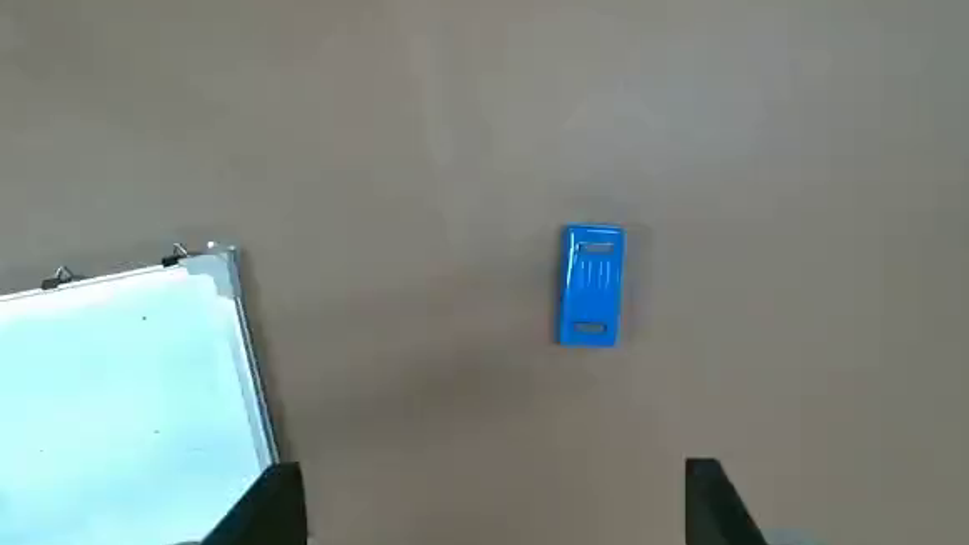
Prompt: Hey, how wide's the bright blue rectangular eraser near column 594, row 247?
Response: 5.3 cm

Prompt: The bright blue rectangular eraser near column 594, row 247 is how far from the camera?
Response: 56.7 cm

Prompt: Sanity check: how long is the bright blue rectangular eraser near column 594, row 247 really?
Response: 10.7 cm

